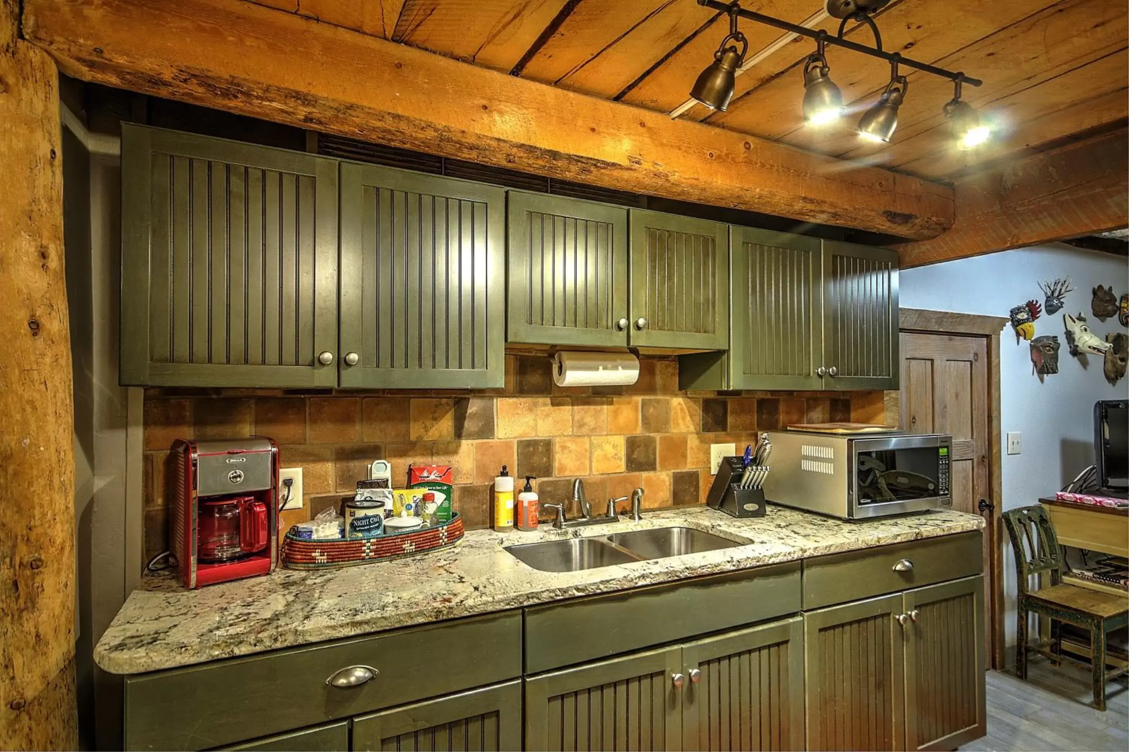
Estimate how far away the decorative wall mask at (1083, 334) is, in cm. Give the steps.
Edge pixels: (1063, 314), (1104, 355)
Real size: about 37.0 cm
Apparent size = sqrt((1104 - 1063)^2 + (355 - 314)^2) = 58 px
Focal length: about 600 px
Depth = focal length * real size / apparent size = 600 * 37.0 / 58 = 382.8 cm
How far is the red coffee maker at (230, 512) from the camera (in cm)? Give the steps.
Edge pixels: (223, 438), (222, 582)
Real size: about 37.1 cm
Apparent size = sqrt((223 - 222)^2 + (582 - 438)^2) = 144 px
Depth = focal length * real size / apparent size = 600 * 37.1 / 144 = 154.6 cm
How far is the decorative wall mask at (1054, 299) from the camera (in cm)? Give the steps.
Edge pixels: (1056, 278), (1055, 313)
Real size: about 21.7 cm
Apparent size = sqrt((1056 - 1055)^2 + (313 - 278)^2) = 35 px
Depth = focal length * real size / apparent size = 600 * 21.7 / 35 = 372.0 cm
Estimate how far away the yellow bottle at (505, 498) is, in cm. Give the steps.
Edge pixels: (504, 465), (504, 531)
Real size: about 23.9 cm
Apparent size = 531 - 465 = 66 px
Depth = focal length * real size / apparent size = 600 * 23.9 / 66 = 217.3 cm
